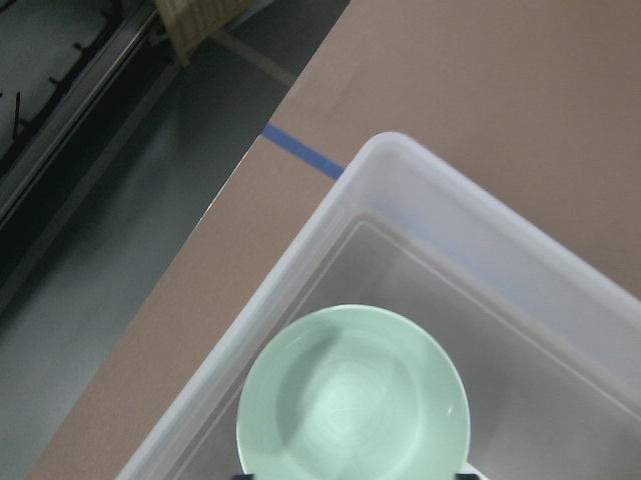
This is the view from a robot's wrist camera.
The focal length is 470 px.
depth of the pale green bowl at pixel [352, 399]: 29.5 centimeters
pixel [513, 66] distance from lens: 35.3 centimeters
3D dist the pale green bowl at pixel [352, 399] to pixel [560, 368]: 13.8 centimeters
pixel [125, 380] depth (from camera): 29.3 centimeters
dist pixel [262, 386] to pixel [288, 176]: 14.2 centimeters
